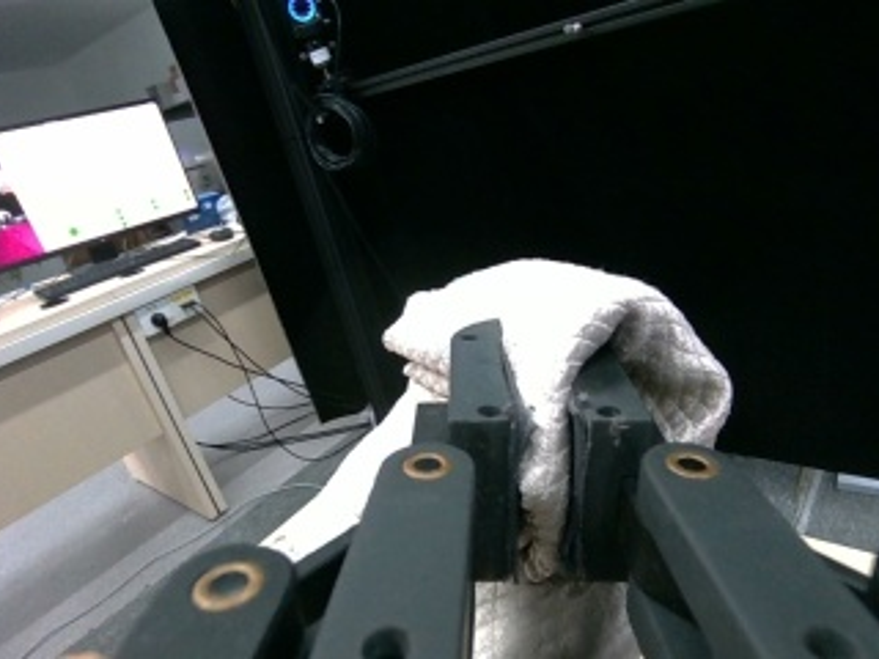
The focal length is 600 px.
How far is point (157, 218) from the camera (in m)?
1.89
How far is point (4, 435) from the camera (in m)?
1.38
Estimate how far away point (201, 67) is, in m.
1.32
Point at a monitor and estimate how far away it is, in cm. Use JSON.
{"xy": [53, 185], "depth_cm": 170.1}
